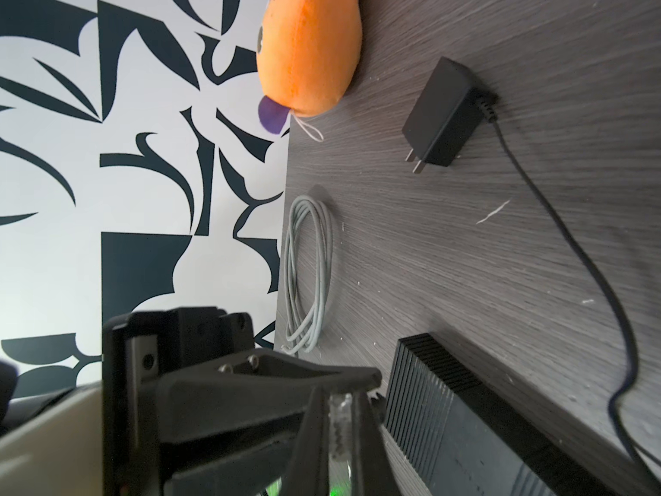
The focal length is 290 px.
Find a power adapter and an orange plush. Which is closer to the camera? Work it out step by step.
Power adapter: at (444, 119), depth ≈ 17.2 cm
Orange plush: at (311, 25), depth ≈ 24.6 cm
Depths: 17.2 < 24.6
Closer: power adapter
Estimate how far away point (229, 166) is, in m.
0.56
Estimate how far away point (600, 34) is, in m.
0.13
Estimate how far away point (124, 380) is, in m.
0.12
